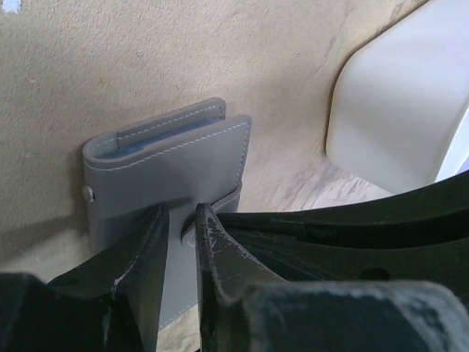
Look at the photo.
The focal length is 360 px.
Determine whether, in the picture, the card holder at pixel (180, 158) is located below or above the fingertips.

In the picture, the card holder at pixel (180, 158) is above the fingertips.

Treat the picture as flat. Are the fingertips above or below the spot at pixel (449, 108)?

In the picture, the fingertips are below the spot at pixel (449, 108).

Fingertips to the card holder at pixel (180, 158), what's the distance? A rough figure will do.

The fingertips are 2 centimeters from the card holder at pixel (180, 158).

